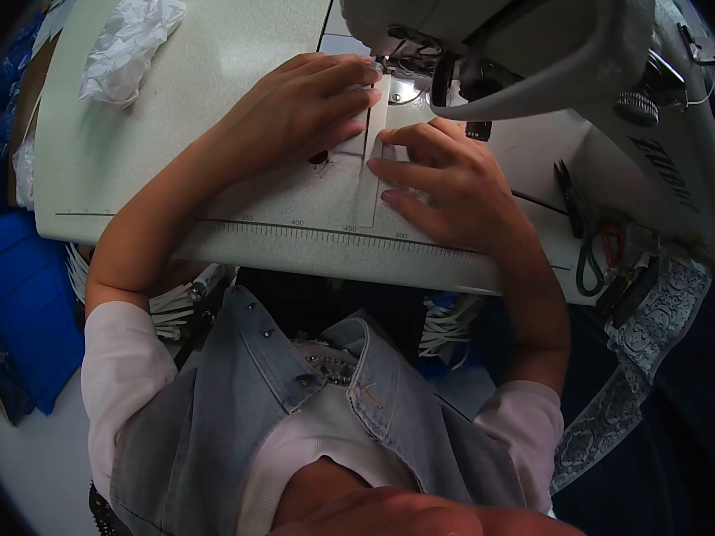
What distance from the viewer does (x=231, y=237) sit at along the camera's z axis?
0.836 feet

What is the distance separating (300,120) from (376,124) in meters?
0.086

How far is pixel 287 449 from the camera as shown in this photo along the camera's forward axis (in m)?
0.190

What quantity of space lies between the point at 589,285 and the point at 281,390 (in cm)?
42.2

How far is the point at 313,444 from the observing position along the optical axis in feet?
0.685

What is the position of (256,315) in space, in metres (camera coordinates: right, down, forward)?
(-0.135, 0.064, 0.348)

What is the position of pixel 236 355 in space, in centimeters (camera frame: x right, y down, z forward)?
(-13.5, 9.7, 27.4)

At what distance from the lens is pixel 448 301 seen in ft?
2.540

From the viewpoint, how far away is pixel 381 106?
211mm

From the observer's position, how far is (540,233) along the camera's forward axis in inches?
10.58

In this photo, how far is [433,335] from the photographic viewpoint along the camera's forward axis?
0.859 meters

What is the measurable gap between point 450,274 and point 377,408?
0.165 m

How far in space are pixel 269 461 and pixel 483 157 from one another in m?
0.293

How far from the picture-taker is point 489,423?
8.81 inches

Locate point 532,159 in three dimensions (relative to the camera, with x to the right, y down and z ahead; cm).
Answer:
(18.6, -11.6, 23.3)

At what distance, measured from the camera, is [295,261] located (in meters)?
0.270
